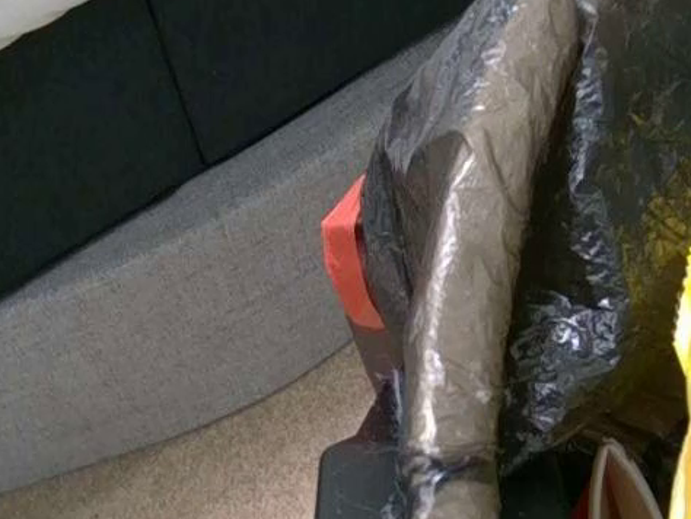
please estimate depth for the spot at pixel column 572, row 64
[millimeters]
Looking through the camera, the spot at pixel column 572, row 64 is about 118 mm away.
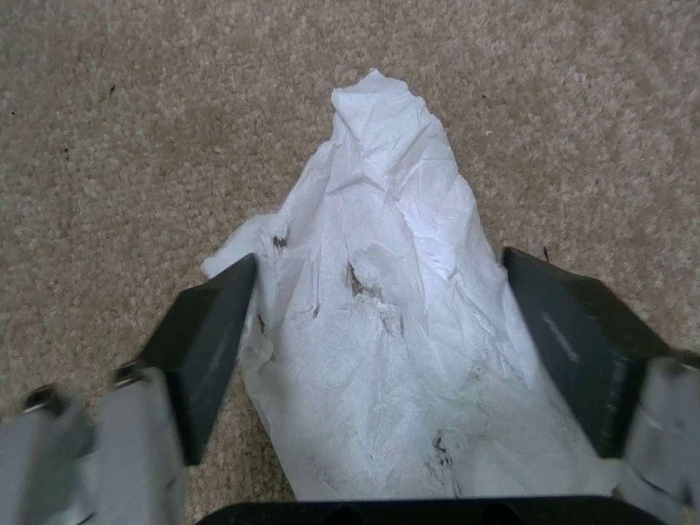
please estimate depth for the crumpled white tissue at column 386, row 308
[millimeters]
Looking through the camera, the crumpled white tissue at column 386, row 308 is about 120 mm away.
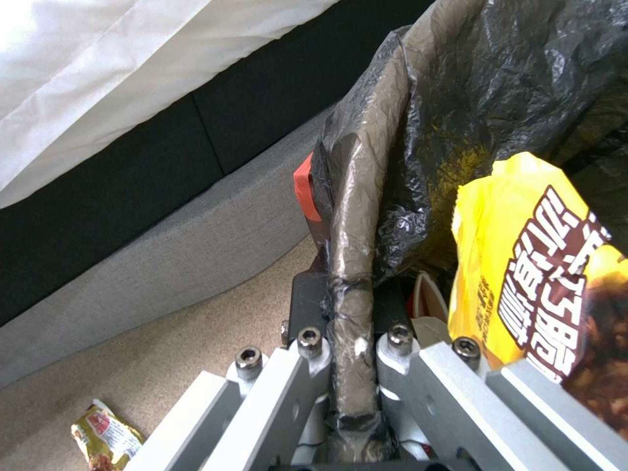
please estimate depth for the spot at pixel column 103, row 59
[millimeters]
Looking through the camera, the spot at pixel column 103, row 59 is about 280 mm away.
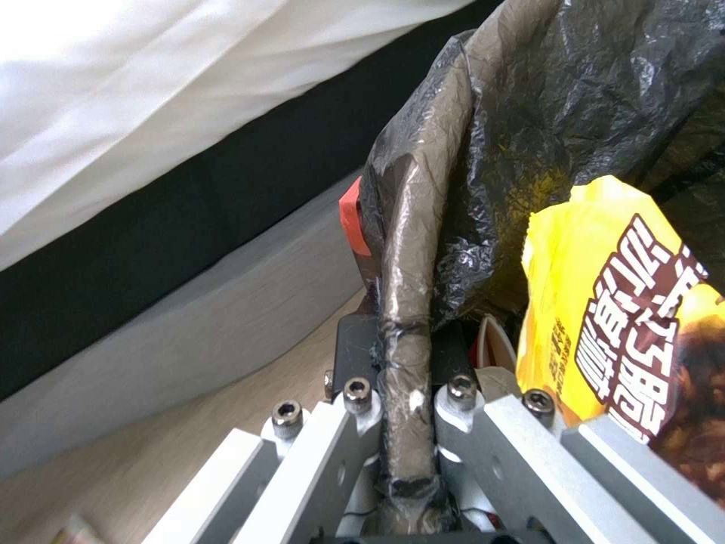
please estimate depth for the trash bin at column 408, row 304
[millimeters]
Looking through the camera, the trash bin at column 408, row 304 is about 105 mm away.
